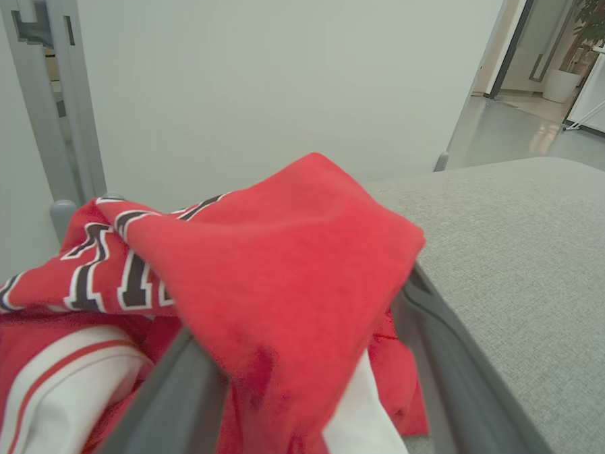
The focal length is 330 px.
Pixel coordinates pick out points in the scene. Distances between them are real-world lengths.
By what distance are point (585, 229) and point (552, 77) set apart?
4.28 m

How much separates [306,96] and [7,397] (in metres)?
0.60

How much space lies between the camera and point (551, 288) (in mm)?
270

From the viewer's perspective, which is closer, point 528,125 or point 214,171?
point 214,171

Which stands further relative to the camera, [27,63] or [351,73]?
[351,73]

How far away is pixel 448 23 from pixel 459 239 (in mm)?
611

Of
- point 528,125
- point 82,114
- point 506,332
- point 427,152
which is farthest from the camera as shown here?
point 528,125

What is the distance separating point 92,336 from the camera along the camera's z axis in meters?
0.12

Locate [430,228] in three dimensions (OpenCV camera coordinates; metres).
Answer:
(0.131, 0.002, 0.332)

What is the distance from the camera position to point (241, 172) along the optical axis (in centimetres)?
64.0

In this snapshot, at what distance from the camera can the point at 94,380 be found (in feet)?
0.38

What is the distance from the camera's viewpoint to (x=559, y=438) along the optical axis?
16.7 cm

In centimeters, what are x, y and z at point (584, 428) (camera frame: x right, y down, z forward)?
(15.7, 11.2, 17.3)

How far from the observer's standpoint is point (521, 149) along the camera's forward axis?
6.811 feet

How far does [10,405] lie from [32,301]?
35mm

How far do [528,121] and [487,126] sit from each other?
0.63m

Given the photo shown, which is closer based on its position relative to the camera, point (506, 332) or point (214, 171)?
point (506, 332)

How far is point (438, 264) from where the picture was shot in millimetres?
282

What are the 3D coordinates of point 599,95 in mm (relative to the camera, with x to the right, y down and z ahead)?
(2356, -1041, 2427)

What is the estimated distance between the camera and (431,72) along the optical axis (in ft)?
2.46

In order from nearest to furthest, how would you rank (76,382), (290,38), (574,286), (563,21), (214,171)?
(76,382)
(574,286)
(290,38)
(214,171)
(563,21)

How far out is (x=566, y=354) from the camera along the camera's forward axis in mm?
215

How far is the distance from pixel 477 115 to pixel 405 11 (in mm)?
2444
